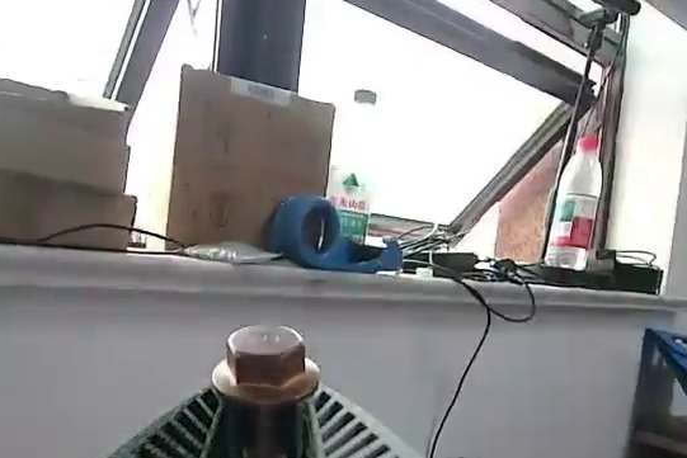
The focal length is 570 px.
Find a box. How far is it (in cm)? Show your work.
Position in the image: (253, 142)
Endpoints: (242, 240), (258, 86)
Apparent size = √((258 - 242)² + (240 - 86)²) = 155 px
True size ≈ 16.2 cm
Depth = focal length · true size / apparent size = 570 · 16.2 / 155 = 59.6 cm
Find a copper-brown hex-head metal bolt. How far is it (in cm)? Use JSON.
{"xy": [264, 373], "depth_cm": 12.2}
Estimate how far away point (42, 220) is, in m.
0.460
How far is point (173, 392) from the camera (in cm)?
53.0
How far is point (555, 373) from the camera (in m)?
0.873
